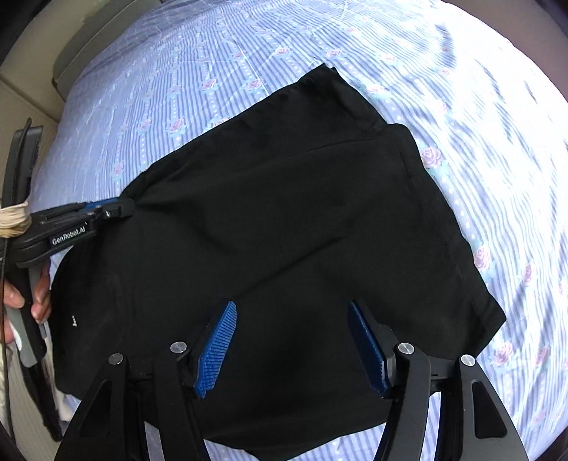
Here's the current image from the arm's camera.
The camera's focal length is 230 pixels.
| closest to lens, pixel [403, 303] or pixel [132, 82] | pixel [403, 303] |
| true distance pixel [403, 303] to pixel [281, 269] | 8.7 centimeters |
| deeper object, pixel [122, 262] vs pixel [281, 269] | pixel [122, 262] |
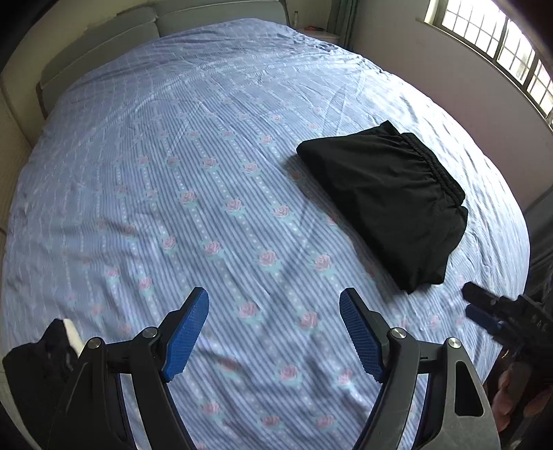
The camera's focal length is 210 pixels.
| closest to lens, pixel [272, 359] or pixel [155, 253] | pixel [272, 359] |
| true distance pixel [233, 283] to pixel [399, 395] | 21.7 centimeters |
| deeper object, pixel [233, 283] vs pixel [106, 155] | pixel [106, 155] |
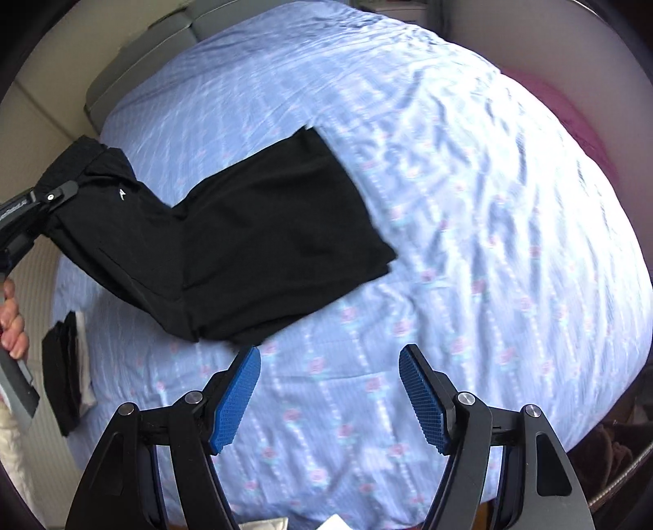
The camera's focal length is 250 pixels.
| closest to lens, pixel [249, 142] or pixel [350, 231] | pixel [350, 231] |
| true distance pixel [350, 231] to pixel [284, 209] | 10.1 centimeters |
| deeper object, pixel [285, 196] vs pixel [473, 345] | pixel [285, 196] |
